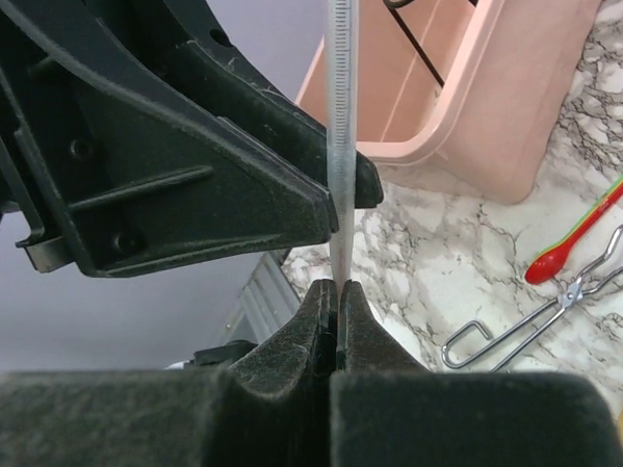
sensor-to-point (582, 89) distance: 355 mm.
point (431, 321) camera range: 403 mm.
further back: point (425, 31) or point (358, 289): Point (425, 31).
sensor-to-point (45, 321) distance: 625 mm.
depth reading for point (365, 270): 502 mm.
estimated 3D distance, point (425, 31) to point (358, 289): 444 mm.
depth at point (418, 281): 432 mm.
